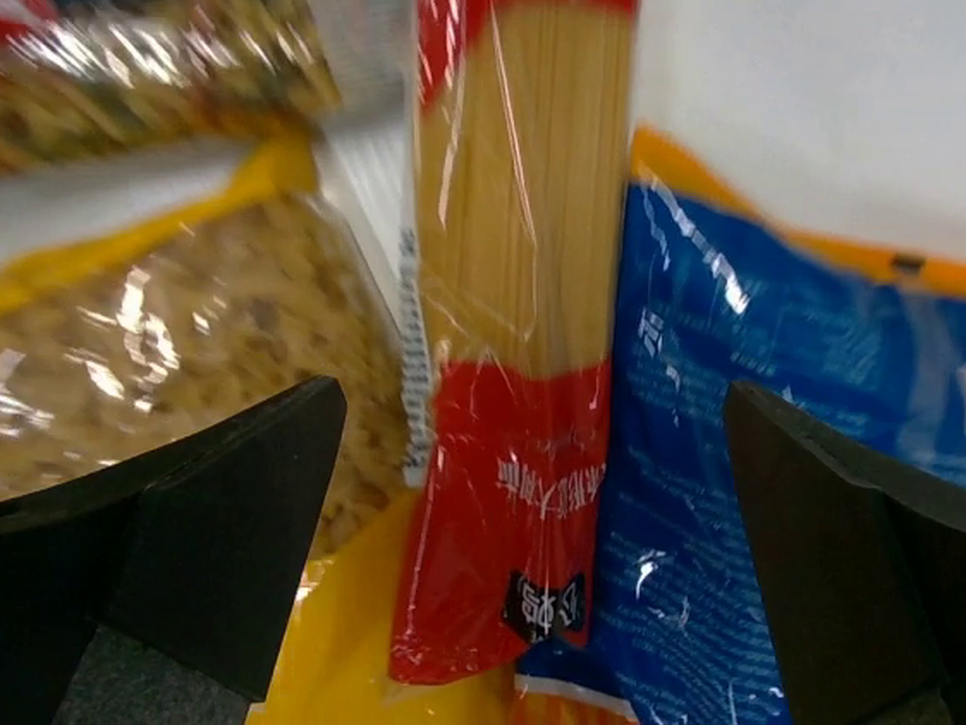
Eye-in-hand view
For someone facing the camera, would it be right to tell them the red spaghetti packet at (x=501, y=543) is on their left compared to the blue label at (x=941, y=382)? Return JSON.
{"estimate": "no"}
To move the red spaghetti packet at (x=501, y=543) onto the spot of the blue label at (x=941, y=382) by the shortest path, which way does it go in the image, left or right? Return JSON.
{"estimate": "right"}
